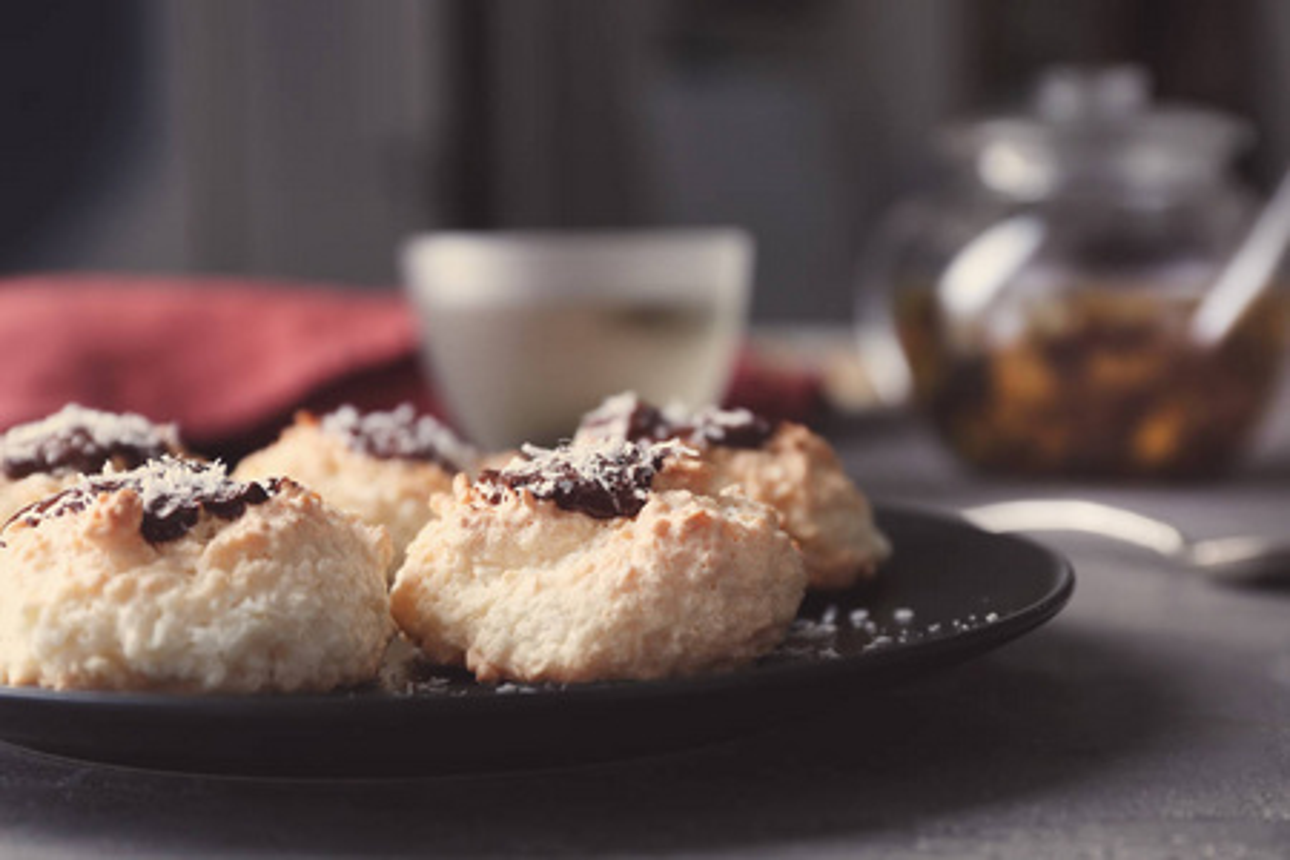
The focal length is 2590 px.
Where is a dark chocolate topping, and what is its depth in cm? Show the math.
Position in the image: (583, 477)
Edges: (477, 483), (657, 471)
Apparent size = √((657 - 477)² + (483 - 471)²) = 180 px
Real size ≈ 2.7 cm
Depth = focal length · real size / apparent size = 2590 · 2.7 / 180 = 38.9 cm
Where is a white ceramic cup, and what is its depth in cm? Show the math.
Position in the image: (574, 322)
Edges: (422, 336), (746, 305)
Apparent size = √((746 - 422)² + (336 - 305)²) = 325 px
Real size ≈ 7.8 cm
Depth = focal length · real size / apparent size = 2590 · 7.8 / 325 = 62.2 cm
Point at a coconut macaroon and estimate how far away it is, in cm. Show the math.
Position in the image: (597, 571)
Edges: (399, 571), (801, 569)
Apparent size = √((801 - 399)² + (571 - 569)²) = 402 px
Real size ≈ 5.8 cm
Depth = focal length · real size / apparent size = 2590 · 5.8 / 402 = 37.4 cm
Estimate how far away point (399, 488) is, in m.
0.441
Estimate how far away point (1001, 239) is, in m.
0.650
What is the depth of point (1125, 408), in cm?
62.8
